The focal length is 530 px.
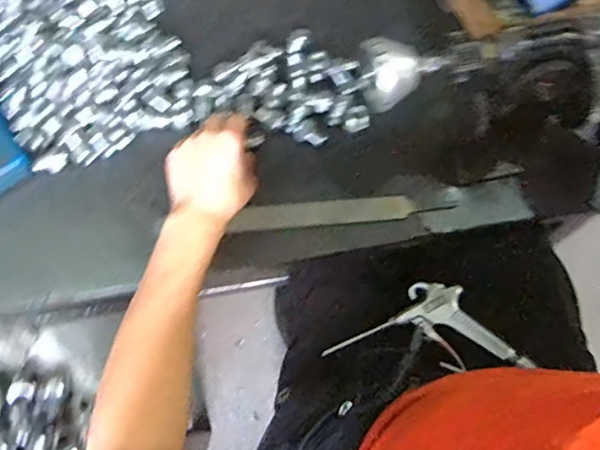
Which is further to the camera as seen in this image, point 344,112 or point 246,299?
point 246,299

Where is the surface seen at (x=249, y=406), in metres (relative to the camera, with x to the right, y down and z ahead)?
(-0.098, 0.349, 1.026)

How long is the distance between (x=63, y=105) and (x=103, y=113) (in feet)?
0.134

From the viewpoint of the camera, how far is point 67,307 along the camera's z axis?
53.3cm

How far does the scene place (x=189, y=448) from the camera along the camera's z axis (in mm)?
966

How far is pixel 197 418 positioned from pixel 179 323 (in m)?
0.659

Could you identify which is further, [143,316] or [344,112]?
[344,112]

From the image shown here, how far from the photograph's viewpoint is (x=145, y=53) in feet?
1.913

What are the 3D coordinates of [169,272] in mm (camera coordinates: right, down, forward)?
(-105, 39, 429)

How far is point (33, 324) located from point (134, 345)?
19.7 centimetres

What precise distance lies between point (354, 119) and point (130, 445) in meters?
0.371

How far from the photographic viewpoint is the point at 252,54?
0.577 m

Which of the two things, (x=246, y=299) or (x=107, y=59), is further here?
(x=246, y=299)

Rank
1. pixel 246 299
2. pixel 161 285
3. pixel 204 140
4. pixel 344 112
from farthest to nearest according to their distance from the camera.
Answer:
pixel 246 299 → pixel 344 112 → pixel 204 140 → pixel 161 285

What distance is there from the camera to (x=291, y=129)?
55.9 cm

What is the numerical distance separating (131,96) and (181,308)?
26.5 cm

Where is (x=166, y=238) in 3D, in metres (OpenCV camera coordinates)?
(-0.111, 0.012, 0.442)

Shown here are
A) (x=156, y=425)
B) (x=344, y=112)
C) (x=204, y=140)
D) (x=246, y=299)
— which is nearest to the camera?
(x=156, y=425)

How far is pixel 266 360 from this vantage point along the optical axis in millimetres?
1059

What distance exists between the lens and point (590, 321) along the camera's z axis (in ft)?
3.668

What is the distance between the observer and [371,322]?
65.6 cm

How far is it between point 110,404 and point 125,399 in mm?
10

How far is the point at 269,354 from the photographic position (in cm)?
106.2
